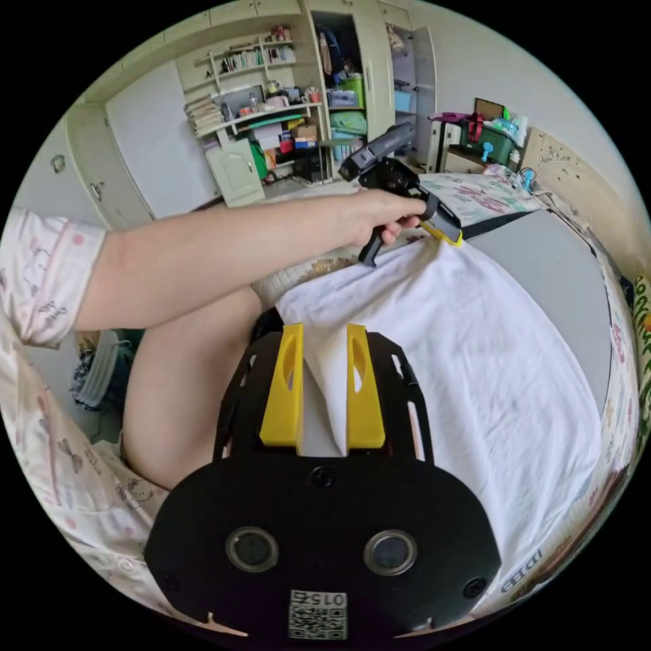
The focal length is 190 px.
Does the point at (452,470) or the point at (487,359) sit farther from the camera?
The point at (487,359).
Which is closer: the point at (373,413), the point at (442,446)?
The point at (373,413).
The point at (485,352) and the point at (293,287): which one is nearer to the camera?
The point at (485,352).
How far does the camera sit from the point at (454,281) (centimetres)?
27.2 centimetres.
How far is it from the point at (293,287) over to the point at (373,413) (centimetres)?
25.9 centimetres.
